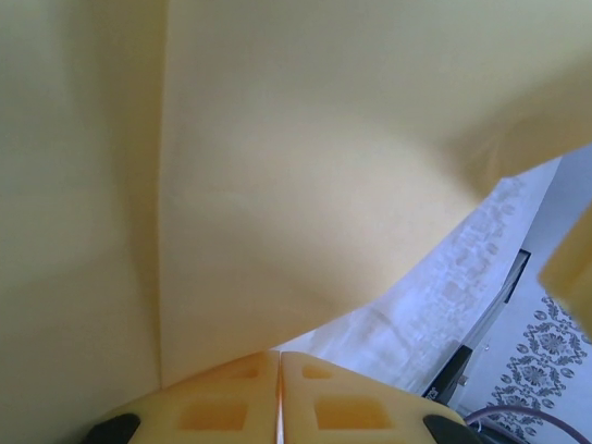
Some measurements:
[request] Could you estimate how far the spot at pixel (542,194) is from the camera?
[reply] roughly 393 millimeters
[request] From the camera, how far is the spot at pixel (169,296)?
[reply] roughly 70 millimeters
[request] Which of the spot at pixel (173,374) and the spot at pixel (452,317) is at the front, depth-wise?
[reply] the spot at pixel (173,374)
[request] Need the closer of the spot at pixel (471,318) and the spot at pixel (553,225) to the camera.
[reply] the spot at pixel (471,318)
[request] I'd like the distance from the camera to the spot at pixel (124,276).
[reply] roughly 58 millimeters
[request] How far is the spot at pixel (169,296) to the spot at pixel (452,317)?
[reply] roughly 253 millimeters
